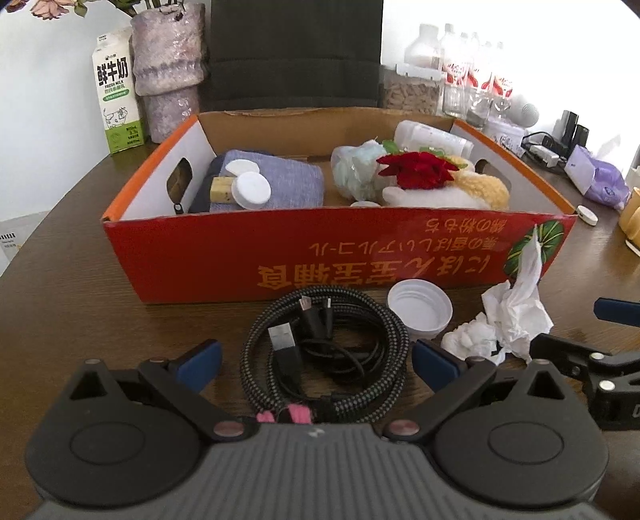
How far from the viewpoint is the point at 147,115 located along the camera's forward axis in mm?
408

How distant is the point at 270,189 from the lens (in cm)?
24.0

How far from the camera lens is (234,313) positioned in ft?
0.602

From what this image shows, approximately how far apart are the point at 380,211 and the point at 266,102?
35.9 centimetres

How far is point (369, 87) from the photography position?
389 millimetres

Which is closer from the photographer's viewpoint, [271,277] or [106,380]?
[106,380]

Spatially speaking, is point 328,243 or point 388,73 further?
point 388,73

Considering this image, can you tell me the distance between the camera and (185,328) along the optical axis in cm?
17.3

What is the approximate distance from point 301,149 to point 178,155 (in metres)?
0.155

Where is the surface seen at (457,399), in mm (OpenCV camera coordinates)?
(38, 35, 68)

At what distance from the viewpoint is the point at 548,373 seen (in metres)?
0.070

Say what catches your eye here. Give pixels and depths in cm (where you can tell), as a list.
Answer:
- plush toy (448, 192): 20.5 cm
- coiled cable (324, 356)
- white lid (420, 310): 17.1 cm
- cardboard box (320, 256): 16.4 cm
- cloth pouch (288, 184): 25.2 cm

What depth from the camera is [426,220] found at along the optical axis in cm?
15.2

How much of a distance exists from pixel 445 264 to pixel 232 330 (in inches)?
5.50

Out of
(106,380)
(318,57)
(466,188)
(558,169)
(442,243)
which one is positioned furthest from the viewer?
(558,169)

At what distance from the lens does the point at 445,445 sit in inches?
1.97

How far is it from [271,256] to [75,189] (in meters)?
0.398

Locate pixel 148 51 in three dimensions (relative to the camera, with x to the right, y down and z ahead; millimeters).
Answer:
(-255, -326, 306)
